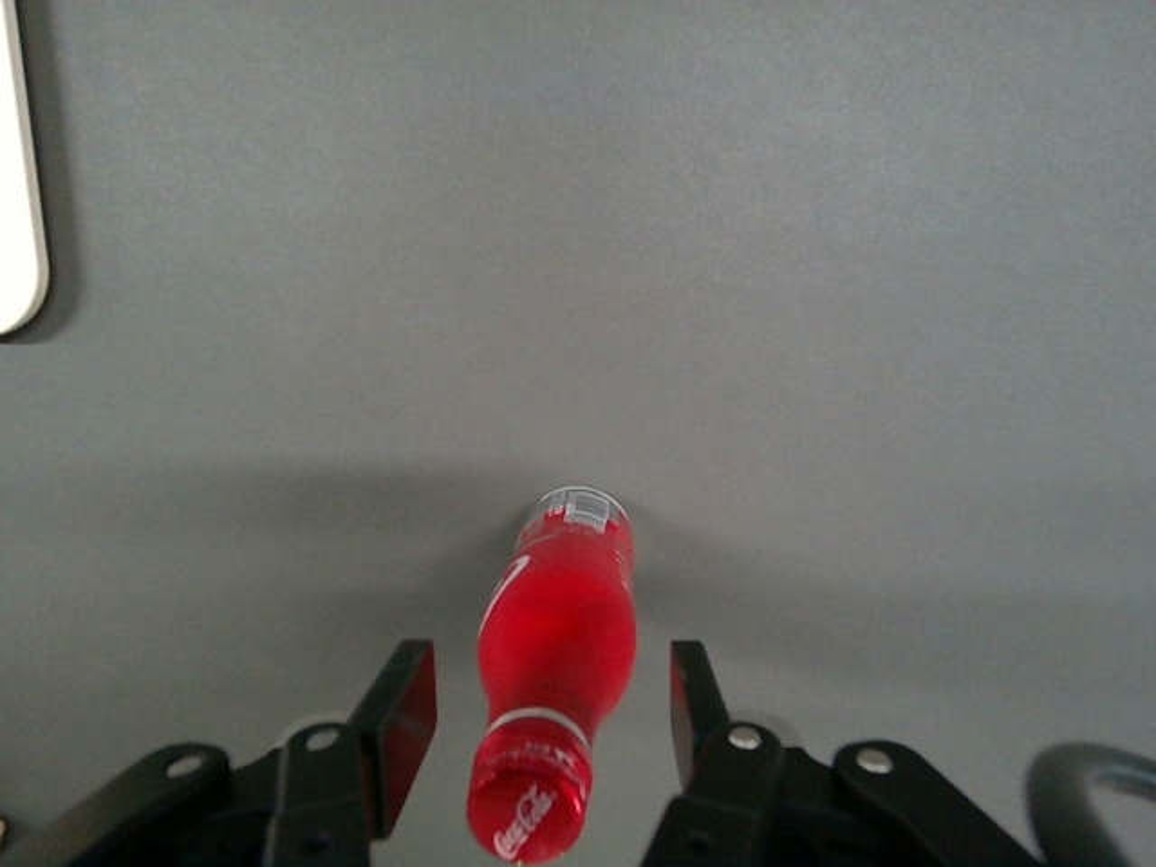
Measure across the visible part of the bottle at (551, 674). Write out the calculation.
Physical size ≈ 4.0 cm
Opposite edges: (480, 670), (628, 680)
Size in pixels = √((628 - 480)² + (680 - 670)²) = 148 px
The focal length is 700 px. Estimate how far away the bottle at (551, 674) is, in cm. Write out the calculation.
Distance = focal length × physical size / size in pixels = 700 × 4.0 / 148 = 18.9 cm
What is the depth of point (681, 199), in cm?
29.9
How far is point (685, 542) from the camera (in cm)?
32.6
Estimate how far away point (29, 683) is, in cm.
34.9
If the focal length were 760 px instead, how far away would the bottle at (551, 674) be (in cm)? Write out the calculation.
Distance = focal length × physical size / size in pixels = 760 × 4.0 / 148 = 20.5 cm
